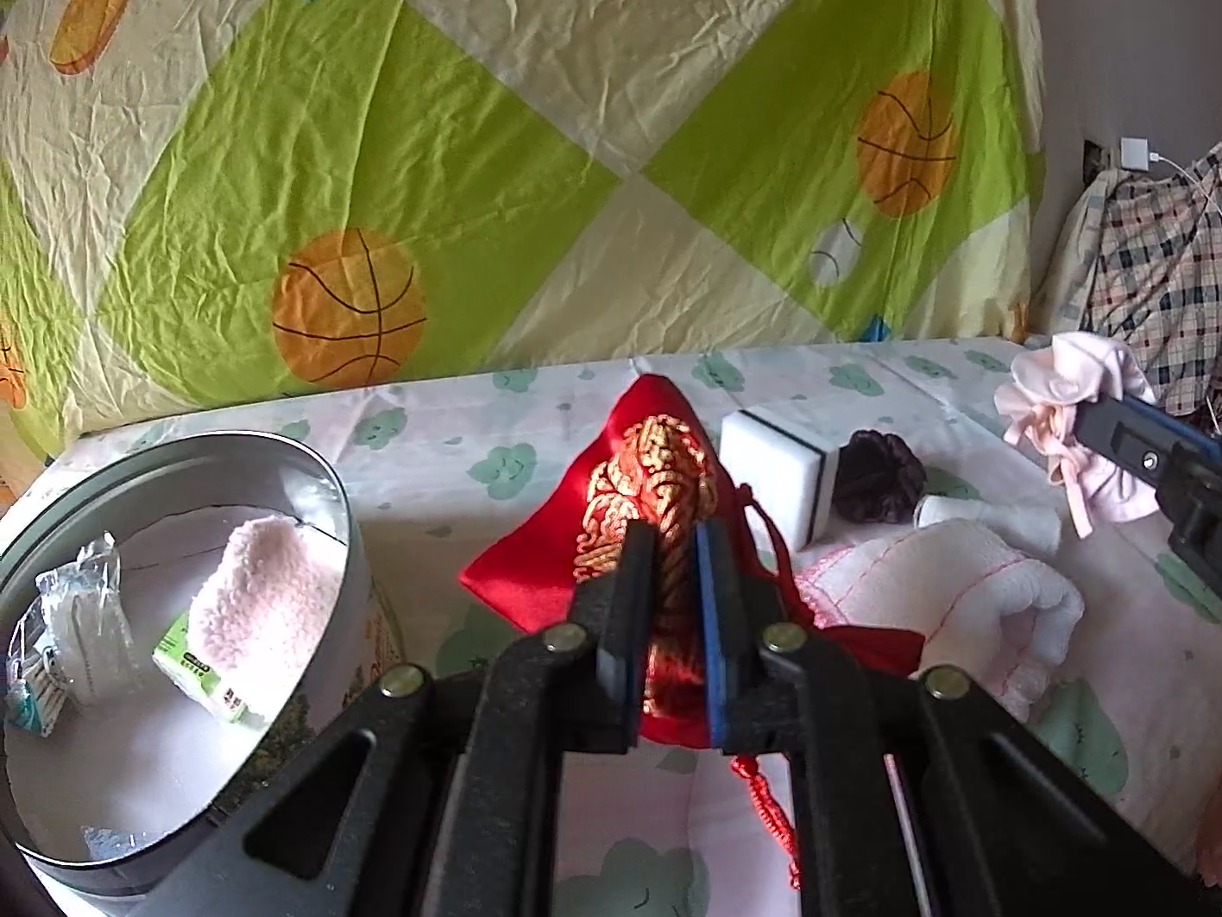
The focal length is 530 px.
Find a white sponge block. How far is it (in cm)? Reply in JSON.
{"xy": [788, 464], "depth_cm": 23.9}
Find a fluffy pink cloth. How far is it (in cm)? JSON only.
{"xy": [256, 624], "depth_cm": 12.5}
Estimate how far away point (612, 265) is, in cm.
45.0
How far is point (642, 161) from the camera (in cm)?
40.3
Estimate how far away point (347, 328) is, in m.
0.384
